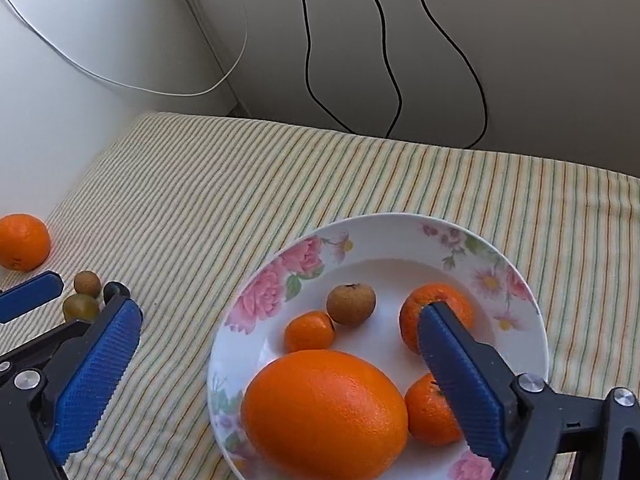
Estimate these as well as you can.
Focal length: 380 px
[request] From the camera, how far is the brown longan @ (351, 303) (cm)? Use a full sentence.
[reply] The brown longan @ (351, 303) sits 19.4 cm from the camera.
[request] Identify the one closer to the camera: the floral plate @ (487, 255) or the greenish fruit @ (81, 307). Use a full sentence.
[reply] Out of the floral plate @ (487, 255) and the greenish fruit @ (81, 307), closest to the camera is the floral plate.
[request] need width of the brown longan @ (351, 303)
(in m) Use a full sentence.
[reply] The brown longan @ (351, 303) is approximately 0.027 m in width.
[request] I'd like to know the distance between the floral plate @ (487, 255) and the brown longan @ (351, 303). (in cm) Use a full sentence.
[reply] The real-world distance between the floral plate @ (487, 255) and the brown longan @ (351, 303) is approximately 7.8 cm.
